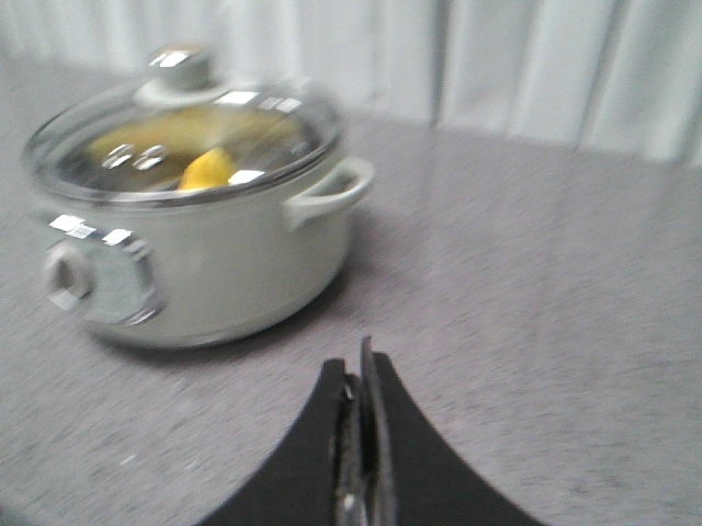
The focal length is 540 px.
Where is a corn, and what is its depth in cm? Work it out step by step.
Position in the image: (210, 169)
Edges: (183, 173), (234, 164)
Span in pixels = √((234 - 183)² + (173 - 164)²) = 52 px
Physical span ≈ 4.2 cm
Distance from the camera = focal length · physical span / span in pixels = 540 · 4.2 / 52 = 43.6 cm
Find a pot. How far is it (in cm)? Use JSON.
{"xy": [210, 263], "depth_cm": 36.1}
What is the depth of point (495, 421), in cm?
35.9
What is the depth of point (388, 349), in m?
0.415
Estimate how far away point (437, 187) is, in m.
0.619
